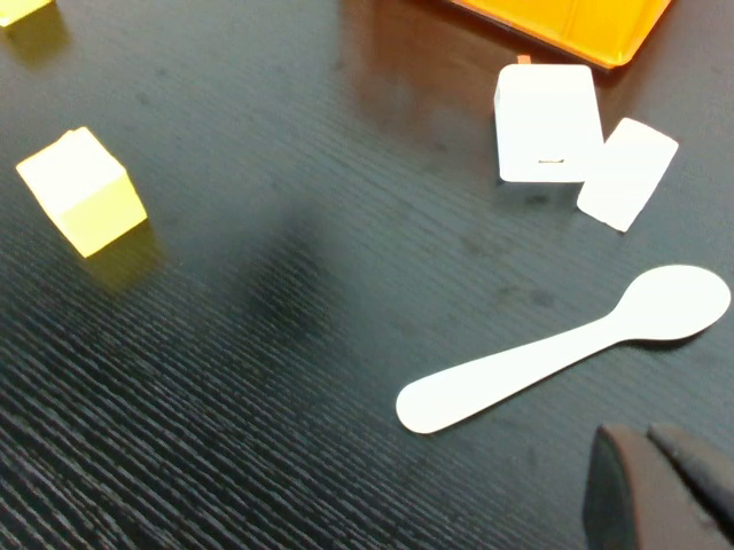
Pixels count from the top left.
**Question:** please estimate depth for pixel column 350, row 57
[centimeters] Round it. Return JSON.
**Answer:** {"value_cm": 40}

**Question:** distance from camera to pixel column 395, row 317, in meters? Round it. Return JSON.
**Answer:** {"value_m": 0.32}

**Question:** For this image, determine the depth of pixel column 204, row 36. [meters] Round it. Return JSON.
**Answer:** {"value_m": 0.41}

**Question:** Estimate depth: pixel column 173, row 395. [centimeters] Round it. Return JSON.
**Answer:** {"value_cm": 30}

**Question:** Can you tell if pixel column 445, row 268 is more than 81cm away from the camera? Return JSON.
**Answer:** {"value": false}

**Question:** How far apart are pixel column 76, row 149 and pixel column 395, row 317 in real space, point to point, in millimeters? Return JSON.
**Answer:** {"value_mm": 164}

